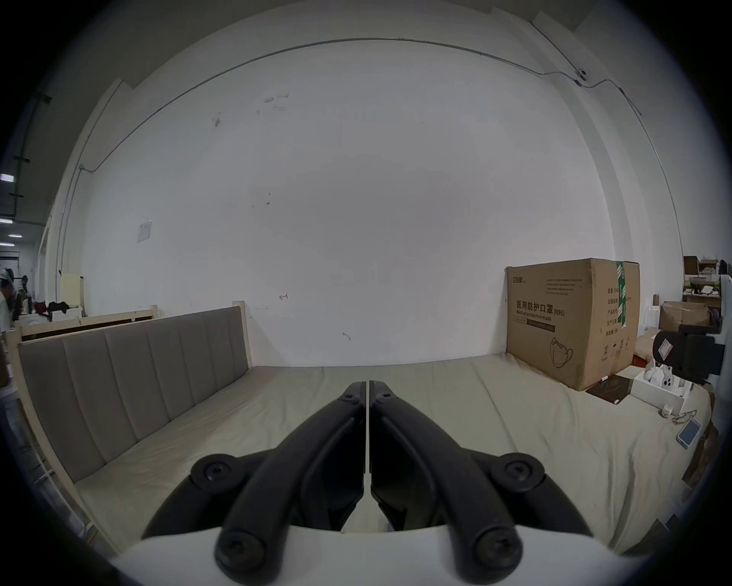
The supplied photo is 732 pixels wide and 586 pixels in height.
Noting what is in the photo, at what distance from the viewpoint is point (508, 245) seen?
3.594 feet

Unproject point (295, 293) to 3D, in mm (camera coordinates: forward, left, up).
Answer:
(1129, 384, 4)

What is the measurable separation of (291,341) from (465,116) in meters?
1.85

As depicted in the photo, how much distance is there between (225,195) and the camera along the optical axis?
111.6 centimetres

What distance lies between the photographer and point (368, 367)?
1.09m

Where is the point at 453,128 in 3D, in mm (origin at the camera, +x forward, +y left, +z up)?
(1069, -570, 1080)

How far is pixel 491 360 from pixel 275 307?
1.21 m

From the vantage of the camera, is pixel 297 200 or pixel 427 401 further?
pixel 297 200

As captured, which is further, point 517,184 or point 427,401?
point 517,184

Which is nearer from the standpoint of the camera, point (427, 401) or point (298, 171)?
point (427, 401)

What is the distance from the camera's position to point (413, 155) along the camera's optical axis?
3.570ft

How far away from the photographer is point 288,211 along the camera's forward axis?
43.88 inches

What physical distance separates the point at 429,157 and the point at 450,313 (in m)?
0.92

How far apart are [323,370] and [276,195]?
101.6cm

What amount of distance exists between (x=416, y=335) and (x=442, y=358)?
20.6cm

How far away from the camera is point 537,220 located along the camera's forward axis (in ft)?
3.54

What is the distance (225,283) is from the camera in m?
1.13

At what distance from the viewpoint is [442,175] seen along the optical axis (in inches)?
42.88

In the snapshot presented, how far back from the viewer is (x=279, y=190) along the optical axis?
1111mm

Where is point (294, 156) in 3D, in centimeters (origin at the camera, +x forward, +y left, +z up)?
(110.1, 43.6, 83.1)

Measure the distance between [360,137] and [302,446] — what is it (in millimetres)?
1431
